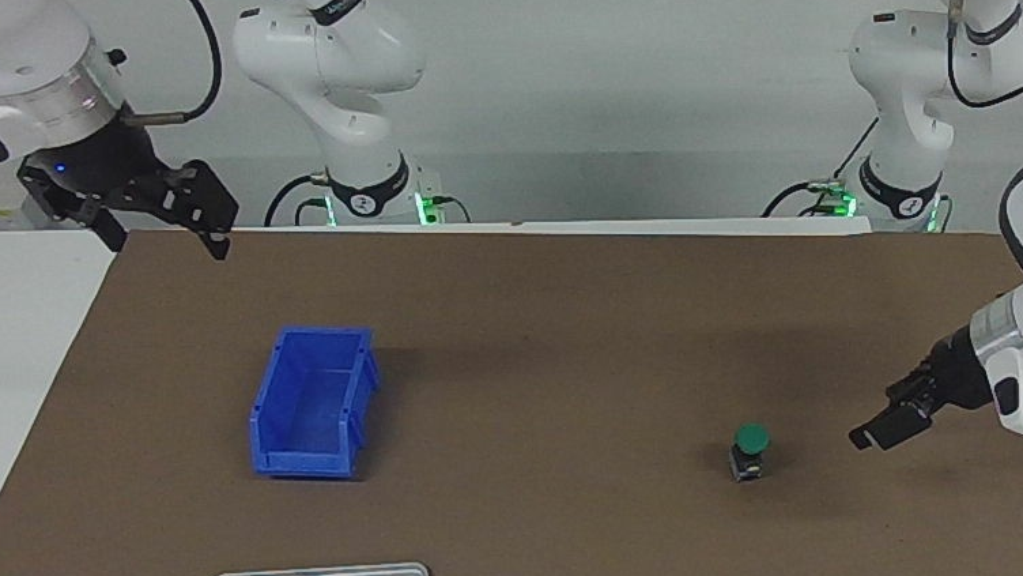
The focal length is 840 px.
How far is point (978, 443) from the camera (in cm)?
103.8
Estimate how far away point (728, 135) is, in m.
1.859
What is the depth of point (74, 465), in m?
0.994
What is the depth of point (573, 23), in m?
1.634
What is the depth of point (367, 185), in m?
1.261
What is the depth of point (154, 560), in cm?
93.0
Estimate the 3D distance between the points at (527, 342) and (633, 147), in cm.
90.8
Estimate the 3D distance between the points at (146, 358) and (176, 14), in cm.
85.4
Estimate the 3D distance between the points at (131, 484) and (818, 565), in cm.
80.6
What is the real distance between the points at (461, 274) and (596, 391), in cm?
28.6
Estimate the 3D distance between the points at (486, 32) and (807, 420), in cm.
106.6
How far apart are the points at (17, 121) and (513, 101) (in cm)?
132.0
